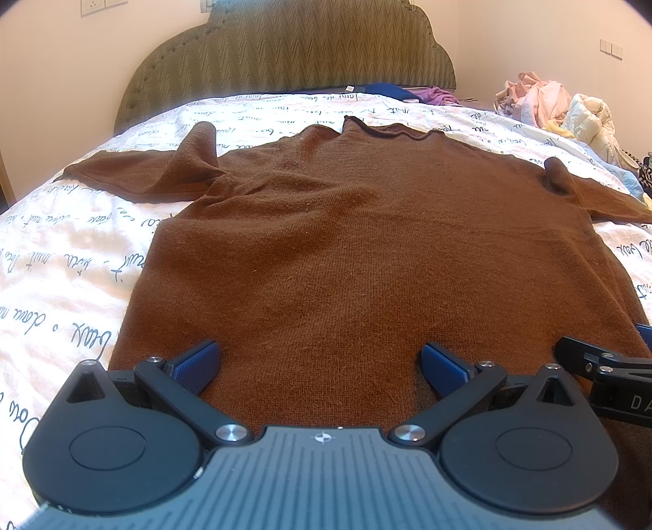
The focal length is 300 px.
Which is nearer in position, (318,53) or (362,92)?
(362,92)

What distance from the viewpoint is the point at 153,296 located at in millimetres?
155

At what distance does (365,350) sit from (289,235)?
0.309 feet

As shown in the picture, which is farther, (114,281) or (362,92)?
(362,92)

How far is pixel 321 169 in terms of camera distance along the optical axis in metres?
0.317

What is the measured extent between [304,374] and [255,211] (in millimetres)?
141

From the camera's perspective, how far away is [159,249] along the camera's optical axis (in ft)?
0.569

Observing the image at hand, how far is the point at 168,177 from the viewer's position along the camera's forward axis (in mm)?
254

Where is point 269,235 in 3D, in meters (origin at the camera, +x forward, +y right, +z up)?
(0.197, -0.034, 0.027)

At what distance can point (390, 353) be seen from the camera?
142 millimetres

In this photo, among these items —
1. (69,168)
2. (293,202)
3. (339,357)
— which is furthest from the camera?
(69,168)

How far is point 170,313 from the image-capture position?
151 millimetres

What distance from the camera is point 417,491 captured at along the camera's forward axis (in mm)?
43

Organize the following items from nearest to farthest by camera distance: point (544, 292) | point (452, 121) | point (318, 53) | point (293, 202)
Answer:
1. point (544, 292)
2. point (293, 202)
3. point (452, 121)
4. point (318, 53)

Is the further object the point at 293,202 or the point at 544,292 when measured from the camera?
the point at 293,202

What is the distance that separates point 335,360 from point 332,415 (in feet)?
0.090

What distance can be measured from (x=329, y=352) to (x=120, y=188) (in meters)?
0.289

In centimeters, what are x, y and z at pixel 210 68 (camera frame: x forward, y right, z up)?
(84.9, -39.6, 73.8)

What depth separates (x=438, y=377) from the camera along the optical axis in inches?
4.64

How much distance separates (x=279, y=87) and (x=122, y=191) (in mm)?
1045

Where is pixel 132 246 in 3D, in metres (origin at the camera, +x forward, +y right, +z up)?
(0.197, -0.142, 0.023)

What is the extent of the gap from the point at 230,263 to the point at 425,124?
0.454 metres

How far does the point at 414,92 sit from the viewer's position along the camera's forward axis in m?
0.988
